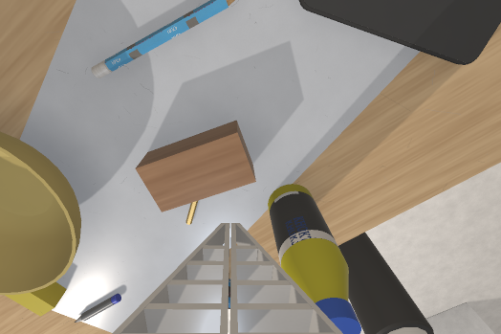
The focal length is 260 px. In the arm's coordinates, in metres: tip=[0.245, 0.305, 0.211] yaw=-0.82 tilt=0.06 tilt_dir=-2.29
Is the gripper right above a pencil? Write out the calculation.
Pencil: pixel (160, 36)
Going straight down, the gripper lands at: (230, 136)
Gap right in the picture: about -0.056 m
Gap up in the picture: about 0.070 m
Picture right, in the arm's axes = (cos(yaw), sin(yaw)) = (cos(-0.82), sin(-0.82)) = (0.682, -0.731)
Picture up, in the arm's axes = (-sin(yaw), cos(yaw)) = (0.731, 0.682)
Move = gap right * picture right + gap up * picture up = -0.056 * (0.682, -0.731) + 0.070 * (0.731, 0.682) = (0.013, 0.089) m
Goal = tip + move = (0.245, 0.305) + (0.013, 0.089) = (0.258, 0.394) m
Length of the move = sqrt(0.013^2 + 0.089^2) = 0.090 m
Lined up (within 0.02 m)? 0.090 >= 0.02, so no
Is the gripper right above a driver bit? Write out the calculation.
Driver bit: pixel (191, 212)
Going straight down, the gripper lands at: (230, 136)
Gap right in the picture: about -0.041 m
Gap up in the picture: about -0.098 m
Picture right, in the arm's axes = (cos(yaw), sin(yaw)) = (cos(-0.82), sin(-0.82)) = (0.682, -0.731)
Picture up, in the arm's axes = (-sin(yaw), cos(yaw)) = (0.731, 0.682)
Move = gap right * picture right + gap up * picture up = -0.041 * (0.682, -0.731) + (-0.098) * (0.731, 0.682) = (-0.100, -0.037) m
Goal = tip + move = (0.245, 0.305) + (-0.100, -0.037) = (0.145, 0.268) m
Length of the move = sqrt((-0.100)^2 + (-0.037)^2) = 0.107 m
Lined up (within 0.02 m)? 0.107 >= 0.02, so no
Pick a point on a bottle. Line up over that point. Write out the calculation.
Bottle: pixel (312, 255)
Going straight down, the gripper lands at: (230, 136)
Gap right in the picture: about 0.060 m
Gap up in the picture: about -0.067 m
Picture right, in the arm's axes = (cos(yaw), sin(yaw)) = (cos(-0.82), sin(-0.82)) = (0.682, -0.731)
Picture up, in the arm's axes = (-sin(yaw), cos(yaw)) = (0.731, 0.682)
Move = gap right * picture right + gap up * picture up = 0.060 * (0.682, -0.731) + (-0.067) * (0.731, 0.682) = (-0.008, -0.090) m
Goal = tip + move = (0.245, 0.305) + (-0.008, -0.090) = (0.237, 0.215) m
Length of the move = sqrt((-0.008)^2 + (-0.090)^2) = 0.090 m
Lined up already (within 0.02 m)? 0.090 >= 0.02, so no
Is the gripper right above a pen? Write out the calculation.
Pen: pixel (99, 307)
Going straight down, the gripper lands at: (230, 136)
Gap right in the picture: about -0.169 m
Gap up in the picture: about -0.250 m
Picture right, in the arm's axes = (cos(yaw), sin(yaw)) = (cos(-0.82), sin(-0.82)) = (0.682, -0.731)
Picture up, in the arm's axes = (-sin(yaw), cos(yaw)) = (0.731, 0.682)
Move = gap right * picture right + gap up * picture up = -0.169 * (0.682, -0.731) + (-0.250) * (0.731, 0.682) = (-0.298, -0.047) m
Goal = tip + move = (0.245, 0.305) + (-0.298, -0.047) = (-0.053, 0.258) m
Length of the move = sqrt((-0.298)^2 + (-0.047)^2) = 0.302 m
Lined up (within 0.02 m)? 0.302 >= 0.02, so no
